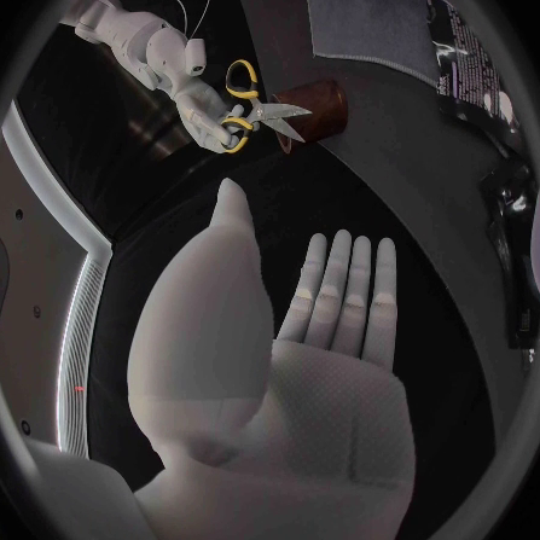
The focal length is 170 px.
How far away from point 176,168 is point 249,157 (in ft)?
2.190

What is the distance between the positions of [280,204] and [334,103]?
1.973 feet

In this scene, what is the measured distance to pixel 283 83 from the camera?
35.5 centimetres

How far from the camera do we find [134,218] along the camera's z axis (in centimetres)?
122.4

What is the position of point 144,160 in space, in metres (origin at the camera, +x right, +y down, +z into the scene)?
(-1.021, -0.714, 0.971)

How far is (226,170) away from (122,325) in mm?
1095

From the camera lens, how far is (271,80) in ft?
1.366

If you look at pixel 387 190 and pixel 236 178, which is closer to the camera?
pixel 387 190

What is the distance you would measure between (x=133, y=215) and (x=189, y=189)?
2.259 feet

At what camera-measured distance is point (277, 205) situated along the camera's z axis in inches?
31.10

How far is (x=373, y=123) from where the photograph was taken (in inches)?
6.41

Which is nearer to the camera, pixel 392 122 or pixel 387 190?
pixel 392 122

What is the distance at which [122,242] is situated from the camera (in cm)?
117.2

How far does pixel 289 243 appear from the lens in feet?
2.243

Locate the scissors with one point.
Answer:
[259,111]

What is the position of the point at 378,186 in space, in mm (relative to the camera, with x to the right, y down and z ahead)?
(169, -102, 208)

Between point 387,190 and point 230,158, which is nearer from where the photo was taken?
point 387,190

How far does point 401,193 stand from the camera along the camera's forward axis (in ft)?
0.551
